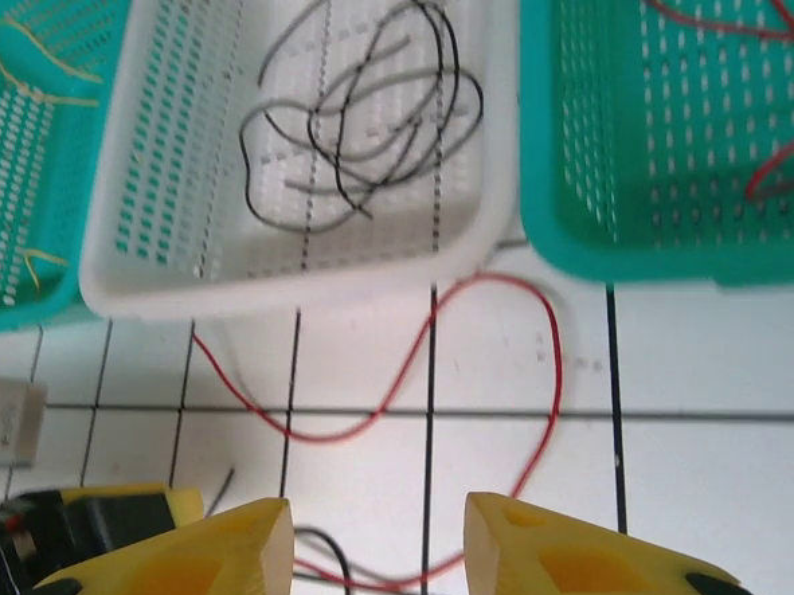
Is the gripper's aim off the white basket at <284, 289> by no more than 3 cm? (Y/N) N
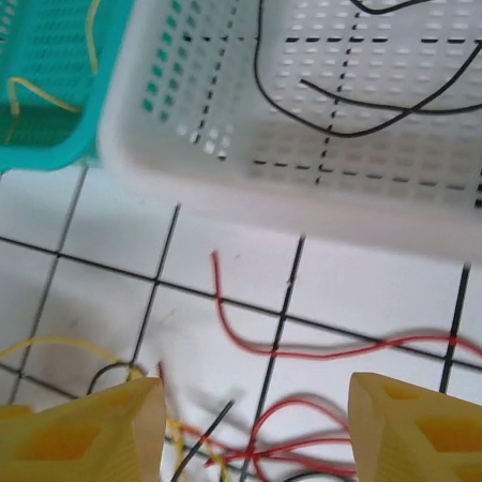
Is the gripper's aim off the white basket at <385, 211> by no more than 2.8 cm? (Y/N) N
